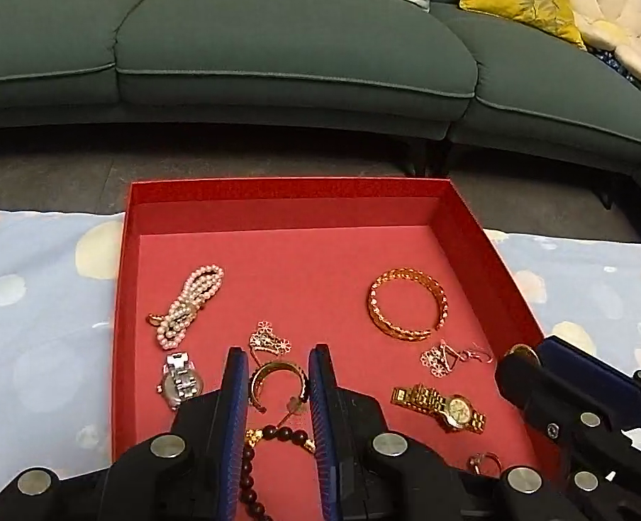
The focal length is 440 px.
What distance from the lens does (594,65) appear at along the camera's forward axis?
0.956 m

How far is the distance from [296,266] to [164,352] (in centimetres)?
11.1

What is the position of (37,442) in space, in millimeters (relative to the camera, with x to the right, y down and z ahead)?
(-151, 101, 187)

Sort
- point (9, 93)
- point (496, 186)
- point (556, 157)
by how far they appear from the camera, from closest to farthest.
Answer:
point (9, 93) → point (556, 157) → point (496, 186)

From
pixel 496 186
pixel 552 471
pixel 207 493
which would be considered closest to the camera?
pixel 207 493

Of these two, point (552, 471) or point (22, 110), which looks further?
point (22, 110)

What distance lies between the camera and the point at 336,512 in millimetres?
73

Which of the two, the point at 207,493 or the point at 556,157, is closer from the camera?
the point at 207,493

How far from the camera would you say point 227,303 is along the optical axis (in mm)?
277

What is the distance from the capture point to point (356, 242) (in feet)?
1.102

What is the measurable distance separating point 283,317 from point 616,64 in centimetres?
136.8

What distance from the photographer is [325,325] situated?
11.08 inches

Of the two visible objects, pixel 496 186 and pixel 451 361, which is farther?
pixel 496 186

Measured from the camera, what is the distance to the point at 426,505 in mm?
66

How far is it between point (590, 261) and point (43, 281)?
0.475 metres

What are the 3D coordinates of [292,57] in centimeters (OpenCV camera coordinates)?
(-4.4, -35.9, 72.1)

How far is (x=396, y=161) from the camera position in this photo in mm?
1134

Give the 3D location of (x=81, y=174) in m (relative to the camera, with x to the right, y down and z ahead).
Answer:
(-0.555, -0.203, 0.903)

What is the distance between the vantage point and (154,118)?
0.795 m

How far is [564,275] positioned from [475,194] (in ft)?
2.597

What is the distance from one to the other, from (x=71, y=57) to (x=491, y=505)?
2.773 feet

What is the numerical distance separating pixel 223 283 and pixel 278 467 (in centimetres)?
12.7

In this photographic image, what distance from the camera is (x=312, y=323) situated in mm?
280
